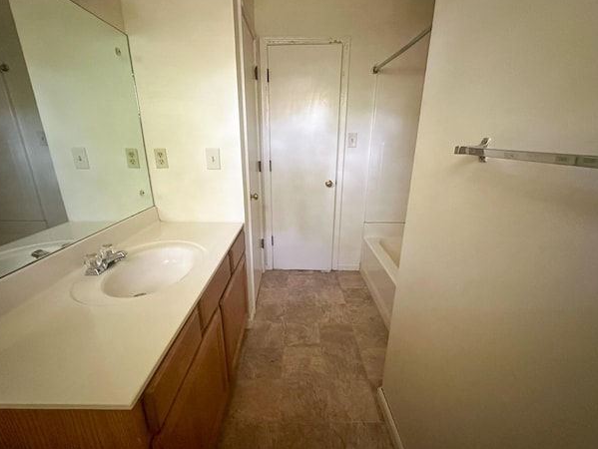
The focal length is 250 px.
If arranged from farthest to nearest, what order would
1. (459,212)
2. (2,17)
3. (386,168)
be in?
(386,168) → (2,17) → (459,212)

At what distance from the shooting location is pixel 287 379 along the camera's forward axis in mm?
1474

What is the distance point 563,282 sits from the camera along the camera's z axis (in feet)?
1.46

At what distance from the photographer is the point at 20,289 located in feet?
2.69

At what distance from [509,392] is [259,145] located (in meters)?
2.25

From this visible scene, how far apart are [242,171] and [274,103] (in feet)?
3.38

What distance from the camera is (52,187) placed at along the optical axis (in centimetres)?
105

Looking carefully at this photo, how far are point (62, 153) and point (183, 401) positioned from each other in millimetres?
1139

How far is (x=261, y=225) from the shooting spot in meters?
2.44

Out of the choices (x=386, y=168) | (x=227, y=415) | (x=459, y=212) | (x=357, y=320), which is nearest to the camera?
(x=459, y=212)

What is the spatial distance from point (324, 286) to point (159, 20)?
225 centimetres

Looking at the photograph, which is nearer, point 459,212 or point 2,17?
point 459,212

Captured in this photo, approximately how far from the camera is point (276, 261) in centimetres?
270

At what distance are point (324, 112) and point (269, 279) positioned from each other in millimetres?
1709

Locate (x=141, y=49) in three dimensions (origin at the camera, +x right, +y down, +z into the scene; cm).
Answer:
(-85, -95, 137)

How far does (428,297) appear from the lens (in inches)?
34.8

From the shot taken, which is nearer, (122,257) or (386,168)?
(122,257)

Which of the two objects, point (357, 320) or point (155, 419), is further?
point (357, 320)

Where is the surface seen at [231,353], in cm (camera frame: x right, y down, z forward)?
(-37, 71, 134)

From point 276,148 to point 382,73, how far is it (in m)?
1.14

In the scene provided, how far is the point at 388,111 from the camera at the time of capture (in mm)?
2226

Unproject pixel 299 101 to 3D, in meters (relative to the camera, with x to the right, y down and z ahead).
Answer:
(0.01, -1.10, 2.21)

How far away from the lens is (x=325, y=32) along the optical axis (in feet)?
6.84
